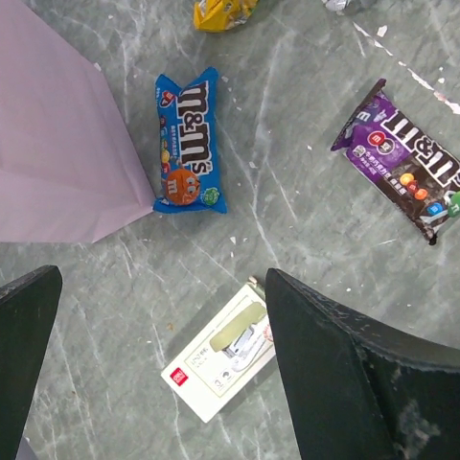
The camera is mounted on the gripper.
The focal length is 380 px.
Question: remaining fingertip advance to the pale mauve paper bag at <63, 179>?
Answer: 0.075m

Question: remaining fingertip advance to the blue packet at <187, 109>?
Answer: 0.202m

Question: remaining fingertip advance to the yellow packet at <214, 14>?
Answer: 0.257m

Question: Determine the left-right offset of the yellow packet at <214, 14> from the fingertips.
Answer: right: 0.027m

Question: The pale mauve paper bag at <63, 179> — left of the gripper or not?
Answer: yep

